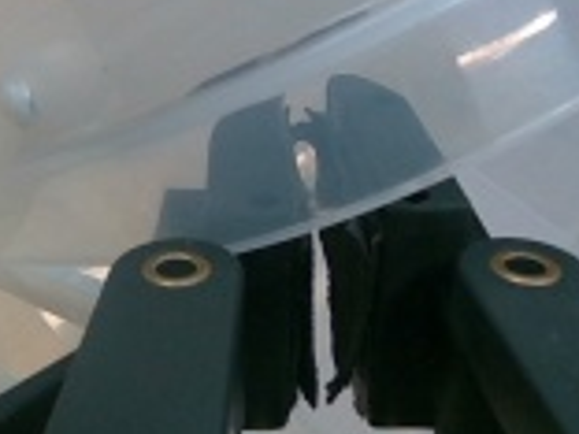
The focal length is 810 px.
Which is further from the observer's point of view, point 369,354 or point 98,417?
point 369,354

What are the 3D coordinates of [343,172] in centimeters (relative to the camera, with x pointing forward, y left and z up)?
(8.9, -0.6, 0.5)

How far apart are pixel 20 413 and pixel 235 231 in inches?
1.22

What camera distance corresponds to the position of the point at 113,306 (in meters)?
0.073

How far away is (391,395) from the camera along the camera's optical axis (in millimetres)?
94

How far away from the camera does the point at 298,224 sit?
0.295 ft

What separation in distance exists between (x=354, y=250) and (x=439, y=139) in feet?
0.054

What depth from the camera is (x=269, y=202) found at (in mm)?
90

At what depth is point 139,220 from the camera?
96 mm

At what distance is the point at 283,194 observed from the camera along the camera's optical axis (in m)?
0.090

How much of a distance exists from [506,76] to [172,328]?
0.144 feet

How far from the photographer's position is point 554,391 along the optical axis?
2.52 inches

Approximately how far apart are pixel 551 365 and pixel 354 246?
3.1 centimetres

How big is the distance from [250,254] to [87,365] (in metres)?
0.029

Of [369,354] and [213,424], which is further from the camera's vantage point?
[369,354]

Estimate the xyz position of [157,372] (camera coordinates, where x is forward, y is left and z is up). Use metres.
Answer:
(0.065, 0.011, -0.012)

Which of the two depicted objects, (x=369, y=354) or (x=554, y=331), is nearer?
(x=554, y=331)

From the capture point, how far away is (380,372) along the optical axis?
9.3cm

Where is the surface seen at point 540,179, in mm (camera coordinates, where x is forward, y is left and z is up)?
(389, -118, 18)

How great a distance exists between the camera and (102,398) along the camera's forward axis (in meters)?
0.062

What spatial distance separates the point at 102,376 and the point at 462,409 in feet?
0.129
